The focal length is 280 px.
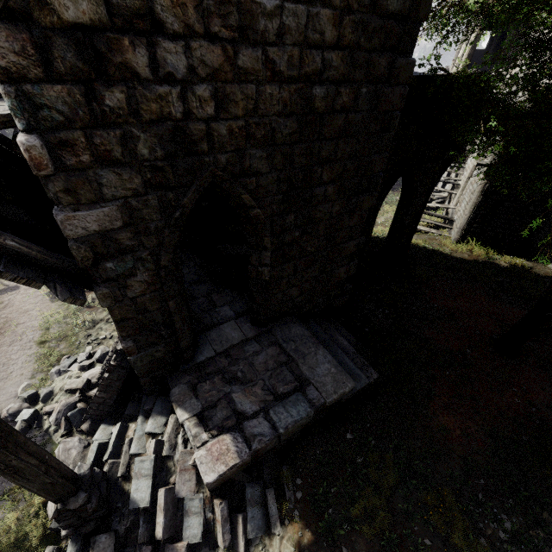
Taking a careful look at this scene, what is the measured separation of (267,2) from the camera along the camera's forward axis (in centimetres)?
330

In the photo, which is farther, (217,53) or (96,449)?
(96,449)

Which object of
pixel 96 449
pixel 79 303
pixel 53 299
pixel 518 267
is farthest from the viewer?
pixel 518 267

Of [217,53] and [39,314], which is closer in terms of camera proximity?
[217,53]

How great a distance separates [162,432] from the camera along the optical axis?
545 cm

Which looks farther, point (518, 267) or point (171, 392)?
point (518, 267)

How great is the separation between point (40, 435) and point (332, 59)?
910cm

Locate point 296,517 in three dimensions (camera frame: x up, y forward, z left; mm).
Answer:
(-4292, 4914, -361)

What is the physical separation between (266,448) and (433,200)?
1822 cm

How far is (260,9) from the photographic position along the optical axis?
10.8 feet

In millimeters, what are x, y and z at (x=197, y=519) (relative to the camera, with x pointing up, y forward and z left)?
(-4100, 4645, 1314)

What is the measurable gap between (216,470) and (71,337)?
6.41 metres

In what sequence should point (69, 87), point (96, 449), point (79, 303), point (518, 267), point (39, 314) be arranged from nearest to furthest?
point (69, 87) < point (79, 303) < point (96, 449) < point (39, 314) < point (518, 267)

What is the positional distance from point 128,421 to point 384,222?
15.6m

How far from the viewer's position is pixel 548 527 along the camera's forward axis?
484 cm

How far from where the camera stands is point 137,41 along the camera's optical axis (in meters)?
2.87

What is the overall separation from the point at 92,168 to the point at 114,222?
708mm

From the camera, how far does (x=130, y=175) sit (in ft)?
11.5

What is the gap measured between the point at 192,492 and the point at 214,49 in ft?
22.0

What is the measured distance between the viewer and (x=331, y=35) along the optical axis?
3.94 meters

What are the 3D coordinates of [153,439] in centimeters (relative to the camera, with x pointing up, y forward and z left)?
(-309, 522, 231)

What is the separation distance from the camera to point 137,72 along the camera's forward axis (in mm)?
3006

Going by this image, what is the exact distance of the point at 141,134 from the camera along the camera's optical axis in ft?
11.0
